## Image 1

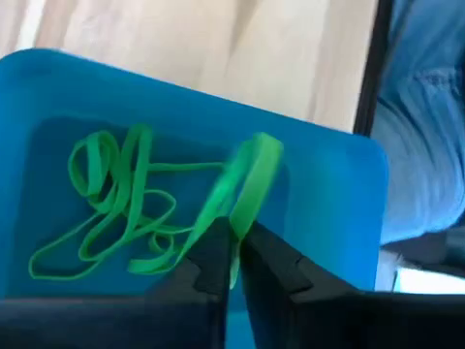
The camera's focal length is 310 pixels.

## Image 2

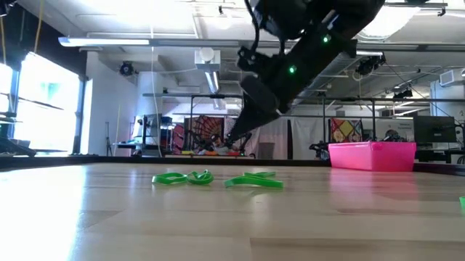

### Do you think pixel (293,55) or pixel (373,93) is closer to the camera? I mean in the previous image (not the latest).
Pixel (293,55) is closer.

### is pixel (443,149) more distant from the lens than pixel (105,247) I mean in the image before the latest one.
Yes.

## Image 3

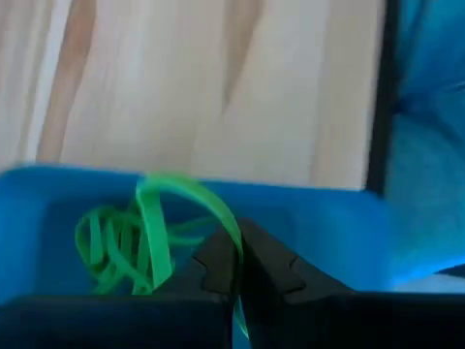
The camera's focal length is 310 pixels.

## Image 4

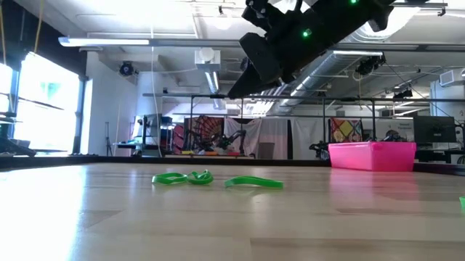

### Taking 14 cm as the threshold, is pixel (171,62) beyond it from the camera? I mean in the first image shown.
Yes.

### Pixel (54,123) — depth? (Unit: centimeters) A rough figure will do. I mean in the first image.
Maybe 15 cm.

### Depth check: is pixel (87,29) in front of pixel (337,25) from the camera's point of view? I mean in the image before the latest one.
Yes.

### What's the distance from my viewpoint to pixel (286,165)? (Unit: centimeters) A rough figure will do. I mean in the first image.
23 cm.

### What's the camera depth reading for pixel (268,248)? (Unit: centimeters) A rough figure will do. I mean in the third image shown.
The camera is 8 cm from pixel (268,248).

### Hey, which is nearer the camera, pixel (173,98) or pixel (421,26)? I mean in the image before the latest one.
Pixel (173,98) is closer.

